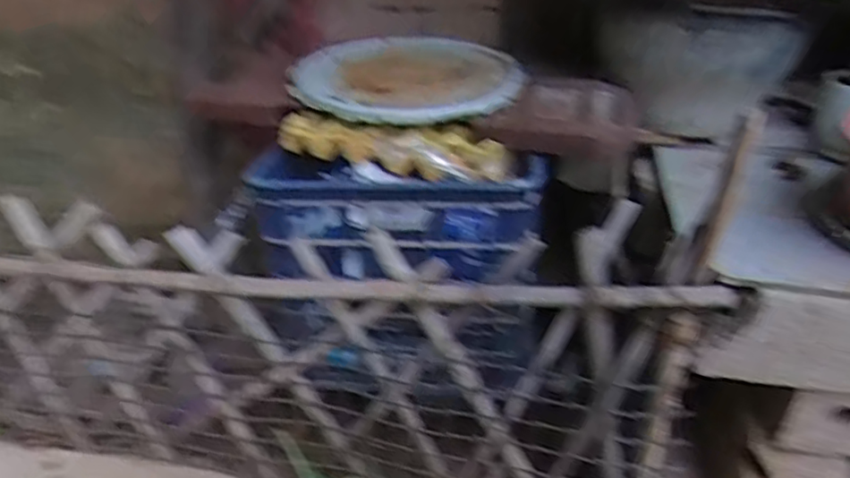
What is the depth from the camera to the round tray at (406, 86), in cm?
86.2
